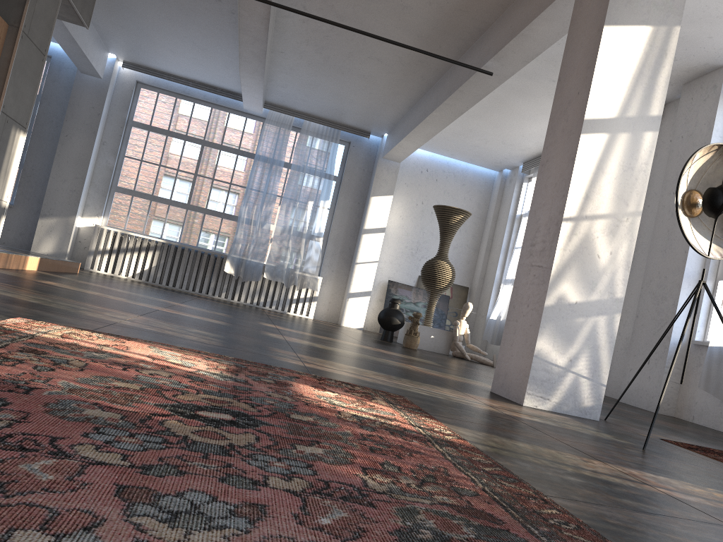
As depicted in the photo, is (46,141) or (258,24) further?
(46,141)

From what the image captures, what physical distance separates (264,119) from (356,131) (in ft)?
6.13

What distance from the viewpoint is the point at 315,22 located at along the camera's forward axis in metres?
8.29

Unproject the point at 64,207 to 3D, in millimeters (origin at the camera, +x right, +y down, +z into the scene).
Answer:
(-5911, -1417, 11421)

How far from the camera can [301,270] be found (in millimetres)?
12045

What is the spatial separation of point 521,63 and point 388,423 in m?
5.79

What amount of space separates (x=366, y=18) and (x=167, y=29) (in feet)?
12.2

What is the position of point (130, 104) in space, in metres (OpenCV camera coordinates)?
(-4.93, -3.46, 11.98)

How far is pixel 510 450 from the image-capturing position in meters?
2.32

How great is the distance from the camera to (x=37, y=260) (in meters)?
7.41

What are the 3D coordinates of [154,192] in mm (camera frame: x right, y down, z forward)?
(-4521, -1786, 12082)

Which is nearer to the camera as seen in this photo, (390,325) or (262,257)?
(390,325)

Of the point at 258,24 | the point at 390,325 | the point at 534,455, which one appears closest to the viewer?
the point at 534,455

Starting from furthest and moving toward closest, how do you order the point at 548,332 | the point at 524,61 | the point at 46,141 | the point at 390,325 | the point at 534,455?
the point at 46,141 → the point at 390,325 → the point at 524,61 → the point at 548,332 → the point at 534,455

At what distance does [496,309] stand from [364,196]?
363 cm

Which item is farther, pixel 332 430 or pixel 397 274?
pixel 397 274

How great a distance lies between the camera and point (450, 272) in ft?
32.7

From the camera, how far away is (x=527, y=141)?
11133mm

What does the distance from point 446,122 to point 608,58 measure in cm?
530

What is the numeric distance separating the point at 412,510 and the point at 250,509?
1.19 ft

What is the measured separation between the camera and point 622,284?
14.4ft

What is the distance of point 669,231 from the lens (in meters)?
7.31

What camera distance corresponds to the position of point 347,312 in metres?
12.6
